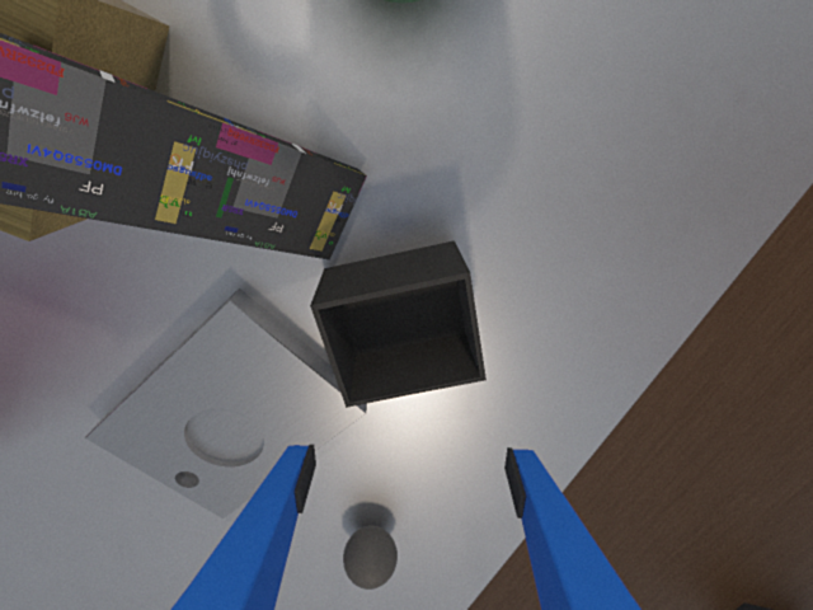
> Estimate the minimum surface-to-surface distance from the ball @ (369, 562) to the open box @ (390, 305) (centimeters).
15.1
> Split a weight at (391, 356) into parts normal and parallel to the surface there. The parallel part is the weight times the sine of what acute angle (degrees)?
90
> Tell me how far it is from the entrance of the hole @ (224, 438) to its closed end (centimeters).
0.4
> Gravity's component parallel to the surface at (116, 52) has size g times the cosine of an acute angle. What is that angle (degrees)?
0
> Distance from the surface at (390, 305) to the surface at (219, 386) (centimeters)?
11.6
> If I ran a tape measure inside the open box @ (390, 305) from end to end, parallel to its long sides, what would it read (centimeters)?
7.1
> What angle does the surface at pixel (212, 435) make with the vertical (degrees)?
90
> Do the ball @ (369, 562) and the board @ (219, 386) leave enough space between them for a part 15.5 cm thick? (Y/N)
N
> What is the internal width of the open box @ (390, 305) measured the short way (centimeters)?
5.8
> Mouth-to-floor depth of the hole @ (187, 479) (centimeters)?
0.8
